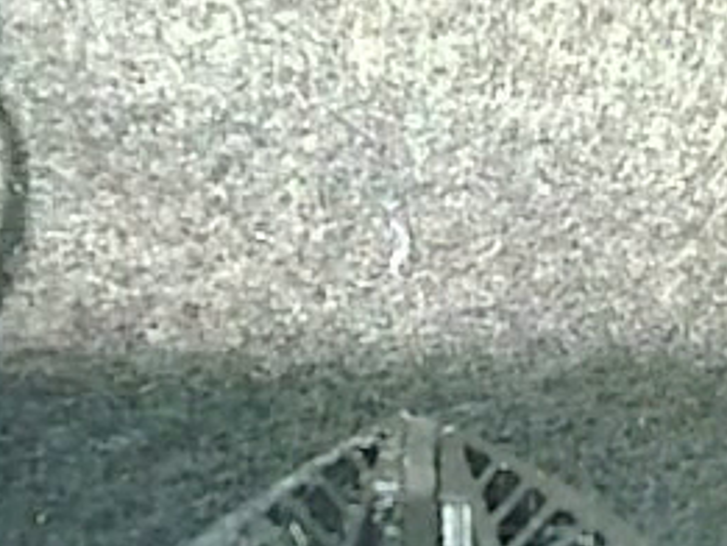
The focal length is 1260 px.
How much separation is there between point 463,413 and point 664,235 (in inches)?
1.18

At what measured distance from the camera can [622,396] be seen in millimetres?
138

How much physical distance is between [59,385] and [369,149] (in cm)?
4.1

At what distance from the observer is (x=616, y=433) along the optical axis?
0.453 ft

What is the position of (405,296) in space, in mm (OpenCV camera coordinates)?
(5, 3, 140)

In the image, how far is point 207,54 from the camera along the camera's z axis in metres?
0.14

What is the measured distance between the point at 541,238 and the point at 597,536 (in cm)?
4.1

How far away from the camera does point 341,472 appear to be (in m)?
0.12

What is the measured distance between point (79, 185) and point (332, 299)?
3.0 centimetres

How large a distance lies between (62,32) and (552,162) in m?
0.06

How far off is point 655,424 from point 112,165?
0.07 meters

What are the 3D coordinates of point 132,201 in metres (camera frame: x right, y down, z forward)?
(-0.025, -0.008, 0.142)

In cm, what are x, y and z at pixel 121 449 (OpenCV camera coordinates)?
(-2.5, 1.8, 13.4)

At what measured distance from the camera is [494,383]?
0.14m

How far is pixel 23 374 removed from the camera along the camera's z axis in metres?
0.14

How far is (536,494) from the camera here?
0.12 meters

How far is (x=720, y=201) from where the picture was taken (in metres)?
0.14

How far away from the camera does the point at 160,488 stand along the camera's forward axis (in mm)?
133
